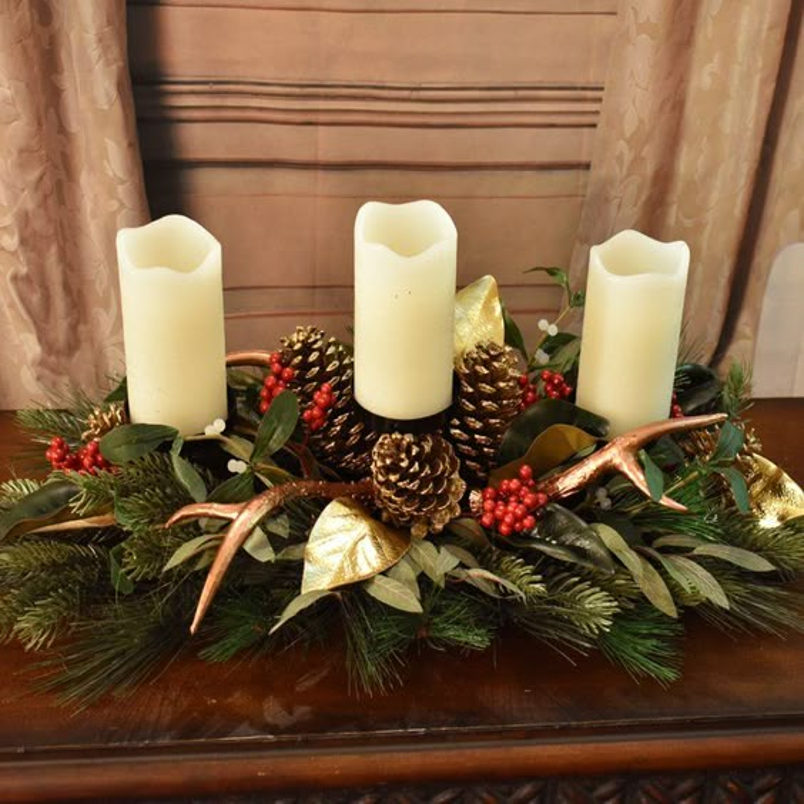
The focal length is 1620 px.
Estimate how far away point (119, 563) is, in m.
1.122
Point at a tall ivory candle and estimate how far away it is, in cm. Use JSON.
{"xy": [404, 310], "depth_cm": 109.7}
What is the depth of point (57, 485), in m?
1.160
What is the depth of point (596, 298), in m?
1.162
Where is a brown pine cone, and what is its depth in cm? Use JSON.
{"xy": [483, 406], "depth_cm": 116.9}
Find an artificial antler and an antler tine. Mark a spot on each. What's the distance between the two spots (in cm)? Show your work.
Artificial antler: pixel (250, 522), depth ≈ 106.7 cm
Antler tine: pixel (623, 459), depth ≈ 112.2 cm
Difference in the image plane ≈ 25.6 cm
Depth difference = 112.2 - 106.7 = 5.5 cm
Distance = √(difference in the image plane² + depth difference²) = √(25.6² + 5.5²) = 26.2 cm
